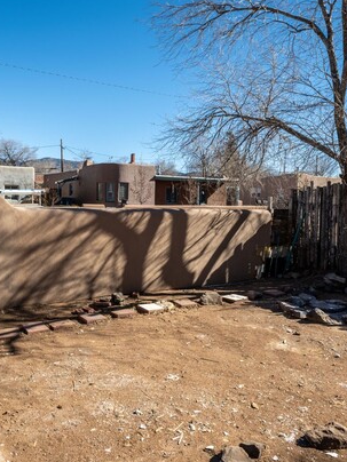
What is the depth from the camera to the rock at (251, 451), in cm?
301.4
